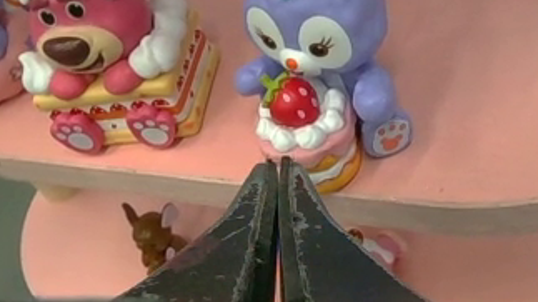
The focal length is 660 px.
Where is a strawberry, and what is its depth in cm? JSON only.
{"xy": [290, 97], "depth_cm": 16.1}
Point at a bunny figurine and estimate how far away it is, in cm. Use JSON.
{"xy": [317, 22], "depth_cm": 15.2}
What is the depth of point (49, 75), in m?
0.194
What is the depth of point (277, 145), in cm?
16.2
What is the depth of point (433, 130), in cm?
17.8
